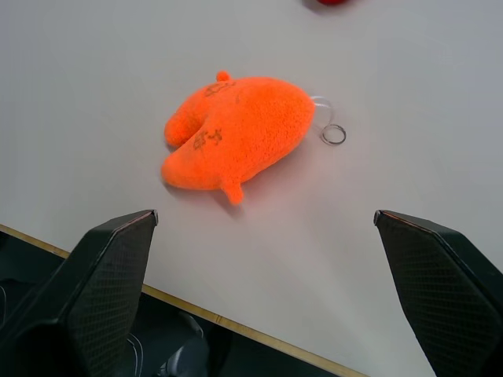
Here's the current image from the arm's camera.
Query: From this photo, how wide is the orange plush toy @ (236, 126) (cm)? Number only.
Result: 10.3
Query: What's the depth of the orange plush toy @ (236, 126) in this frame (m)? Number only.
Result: 0.199
